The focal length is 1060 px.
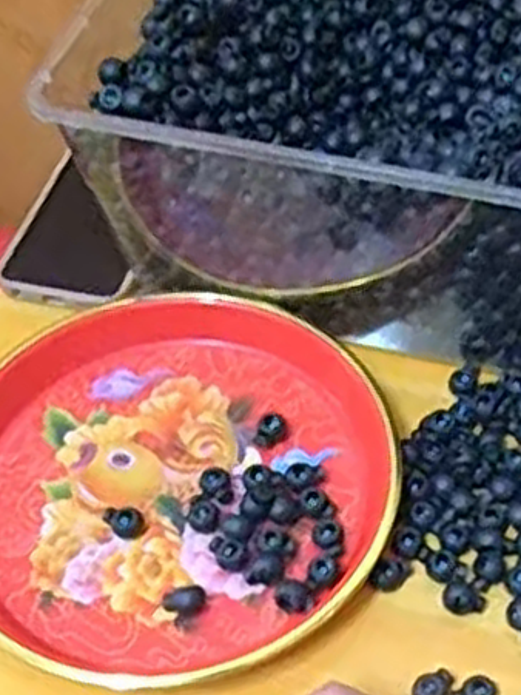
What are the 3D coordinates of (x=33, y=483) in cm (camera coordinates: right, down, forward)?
(-11.2, 6.8, 53.3)

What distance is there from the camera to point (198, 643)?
47.3cm

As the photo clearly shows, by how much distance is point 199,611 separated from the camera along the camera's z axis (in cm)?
48.0

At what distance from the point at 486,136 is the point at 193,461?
8.28 inches

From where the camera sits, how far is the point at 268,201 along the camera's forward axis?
0.498 meters

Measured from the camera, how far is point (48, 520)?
1.698ft

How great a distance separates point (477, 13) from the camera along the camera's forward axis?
0.575 metres

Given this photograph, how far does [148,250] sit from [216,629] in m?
0.206

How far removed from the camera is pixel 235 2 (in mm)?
586

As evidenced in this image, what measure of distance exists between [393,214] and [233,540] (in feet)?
0.548

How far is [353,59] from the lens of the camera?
1.959ft

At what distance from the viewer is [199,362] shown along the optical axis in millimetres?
571

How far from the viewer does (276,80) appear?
0.584 m

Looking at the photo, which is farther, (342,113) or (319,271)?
(342,113)

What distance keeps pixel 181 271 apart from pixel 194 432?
0.297ft

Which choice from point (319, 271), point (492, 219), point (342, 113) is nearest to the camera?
point (492, 219)

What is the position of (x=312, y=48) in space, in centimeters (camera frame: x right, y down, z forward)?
(2.9, -16.2, 59.4)

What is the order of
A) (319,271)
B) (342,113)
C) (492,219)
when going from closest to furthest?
(492,219)
(319,271)
(342,113)

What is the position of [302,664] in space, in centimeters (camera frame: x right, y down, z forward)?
(1.9, 14.2, 46.3)

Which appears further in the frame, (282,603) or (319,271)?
(319,271)

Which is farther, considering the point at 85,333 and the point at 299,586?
the point at 85,333

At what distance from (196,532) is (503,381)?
174 mm

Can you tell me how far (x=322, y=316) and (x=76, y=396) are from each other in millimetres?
136
